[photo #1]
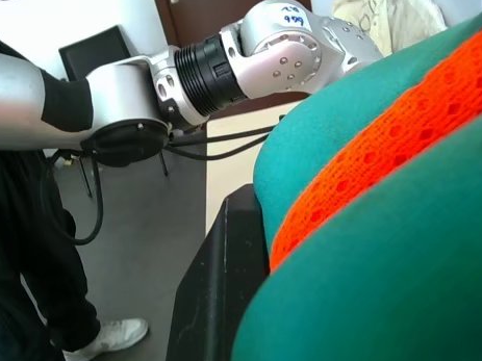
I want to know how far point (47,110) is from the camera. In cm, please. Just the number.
28.2
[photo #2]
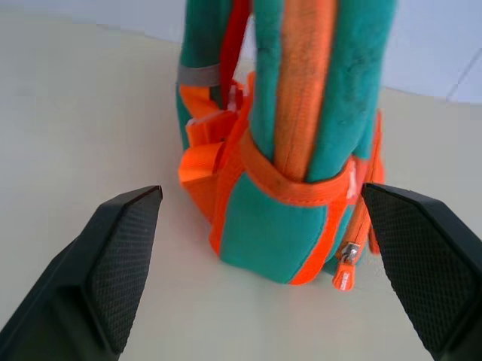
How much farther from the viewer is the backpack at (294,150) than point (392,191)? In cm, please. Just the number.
2.9
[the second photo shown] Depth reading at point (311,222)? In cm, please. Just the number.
13.5
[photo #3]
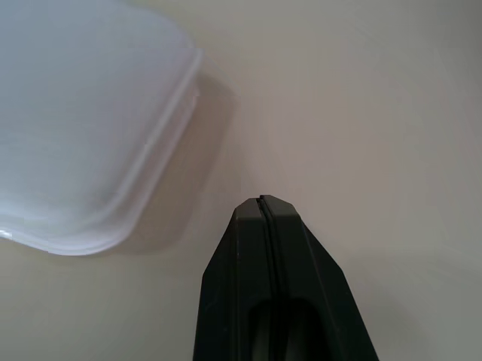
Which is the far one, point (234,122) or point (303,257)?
point (234,122)
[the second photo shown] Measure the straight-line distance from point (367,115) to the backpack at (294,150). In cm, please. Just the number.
3.0
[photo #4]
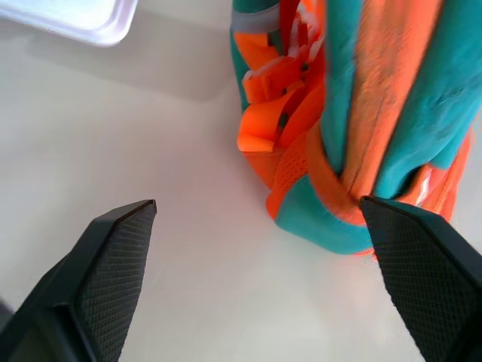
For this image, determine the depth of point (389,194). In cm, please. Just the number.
10.5
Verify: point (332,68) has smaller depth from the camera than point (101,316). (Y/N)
N
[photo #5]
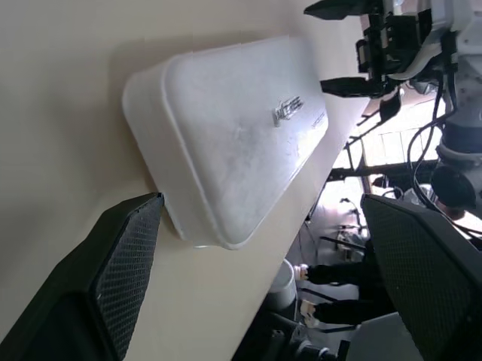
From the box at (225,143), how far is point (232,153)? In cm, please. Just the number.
0.6
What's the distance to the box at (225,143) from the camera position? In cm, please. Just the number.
12.2
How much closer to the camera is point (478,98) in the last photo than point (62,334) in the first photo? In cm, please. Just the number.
75.2
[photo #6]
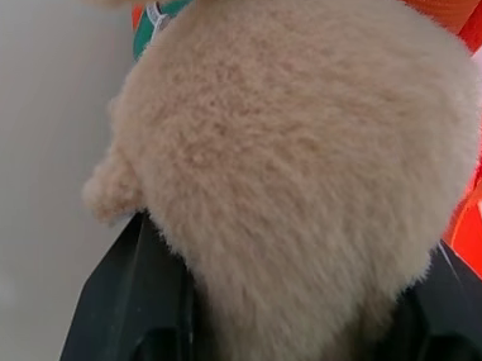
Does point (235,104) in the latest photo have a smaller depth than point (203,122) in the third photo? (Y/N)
Y
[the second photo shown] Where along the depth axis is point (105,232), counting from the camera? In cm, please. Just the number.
6.6
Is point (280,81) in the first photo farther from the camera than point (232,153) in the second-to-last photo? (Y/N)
Y
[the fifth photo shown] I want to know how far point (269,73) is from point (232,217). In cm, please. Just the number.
8.5
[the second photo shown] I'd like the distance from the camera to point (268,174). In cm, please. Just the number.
12.4
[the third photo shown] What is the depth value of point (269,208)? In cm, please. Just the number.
7.8
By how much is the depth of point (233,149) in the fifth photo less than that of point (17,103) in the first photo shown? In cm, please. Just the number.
14.2
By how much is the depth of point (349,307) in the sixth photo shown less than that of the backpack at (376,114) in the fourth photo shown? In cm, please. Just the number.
2.3
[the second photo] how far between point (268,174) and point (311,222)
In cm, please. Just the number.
3.1
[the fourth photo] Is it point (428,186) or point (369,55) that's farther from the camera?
point (428,186)
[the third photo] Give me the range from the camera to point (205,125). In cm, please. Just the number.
12.4
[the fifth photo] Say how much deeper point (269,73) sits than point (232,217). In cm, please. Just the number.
3.8
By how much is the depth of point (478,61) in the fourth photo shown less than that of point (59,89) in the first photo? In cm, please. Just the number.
21.6
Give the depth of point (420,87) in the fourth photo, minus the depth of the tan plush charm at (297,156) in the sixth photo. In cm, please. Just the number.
2.2
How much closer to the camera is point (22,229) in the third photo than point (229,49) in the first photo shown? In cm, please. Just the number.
21.9
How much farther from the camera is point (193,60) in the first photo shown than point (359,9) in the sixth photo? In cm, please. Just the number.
24.7
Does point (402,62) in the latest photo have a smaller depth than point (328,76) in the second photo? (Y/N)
Y
